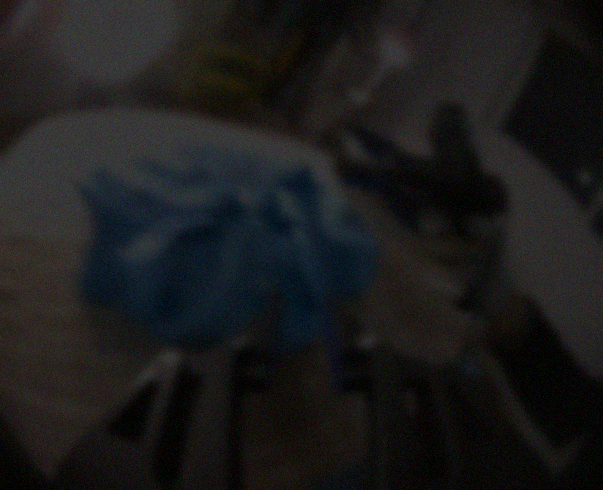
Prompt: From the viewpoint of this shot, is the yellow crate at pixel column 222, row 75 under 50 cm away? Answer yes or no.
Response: No

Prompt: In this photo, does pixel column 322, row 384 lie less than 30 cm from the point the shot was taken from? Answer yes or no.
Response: Yes

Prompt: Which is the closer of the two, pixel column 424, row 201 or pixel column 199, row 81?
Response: Should be pixel column 424, row 201.

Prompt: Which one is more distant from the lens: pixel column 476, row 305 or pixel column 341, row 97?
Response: Pixel column 341, row 97 lies farther out.

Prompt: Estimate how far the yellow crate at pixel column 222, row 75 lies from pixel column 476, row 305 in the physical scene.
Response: That's roughly 105.2 cm.

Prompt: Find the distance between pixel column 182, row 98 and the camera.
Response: Pixel column 182, row 98 sits about 74.1 cm away.

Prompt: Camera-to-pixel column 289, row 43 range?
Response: The depth is 76.6 cm.

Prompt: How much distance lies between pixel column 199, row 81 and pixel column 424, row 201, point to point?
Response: Best guess: 98.0 cm.

